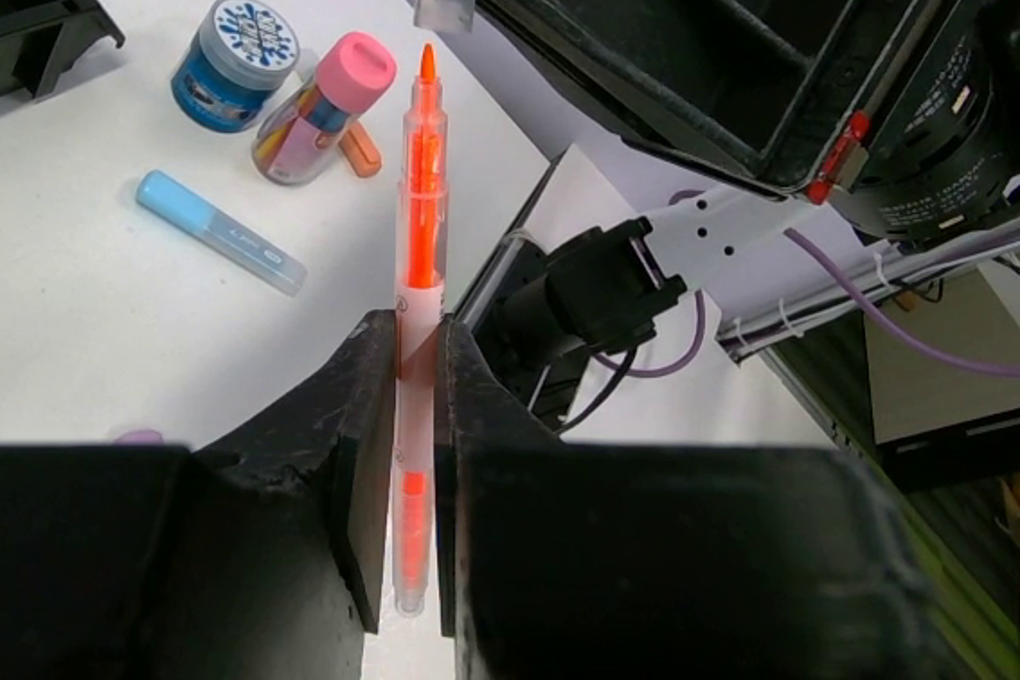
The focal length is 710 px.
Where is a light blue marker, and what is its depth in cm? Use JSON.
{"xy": [186, 211], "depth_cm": 43.2}
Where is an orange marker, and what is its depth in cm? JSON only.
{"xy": [421, 220], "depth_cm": 13.2}
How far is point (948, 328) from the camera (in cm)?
307.0
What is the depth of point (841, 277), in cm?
50.3
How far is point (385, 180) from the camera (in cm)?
58.4
